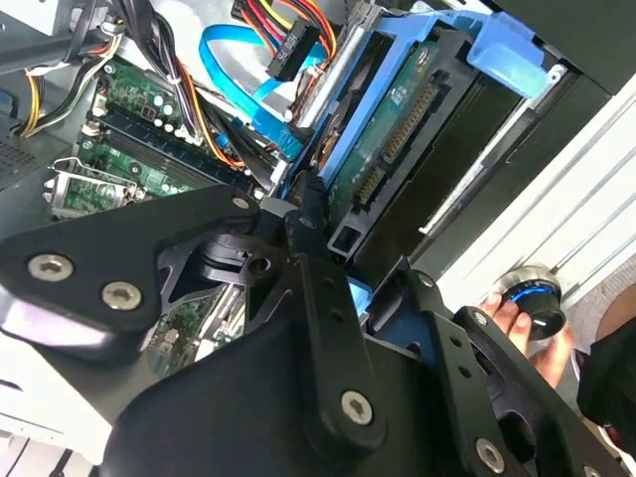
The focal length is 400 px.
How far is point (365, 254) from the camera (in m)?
0.132
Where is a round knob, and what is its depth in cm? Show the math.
Pixel: (534, 297)
Edge pixels: (516, 268), (558, 331)
Size in pixels = sqrt((558 - 516)^2 + (331 - 268)^2) = 76 px
Actual size: about 7.6 cm
Depth = focal length * actual size / size in pixels = 400 * 7.6 / 76 = 40.0 cm
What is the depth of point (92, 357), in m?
0.062
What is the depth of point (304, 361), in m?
0.070
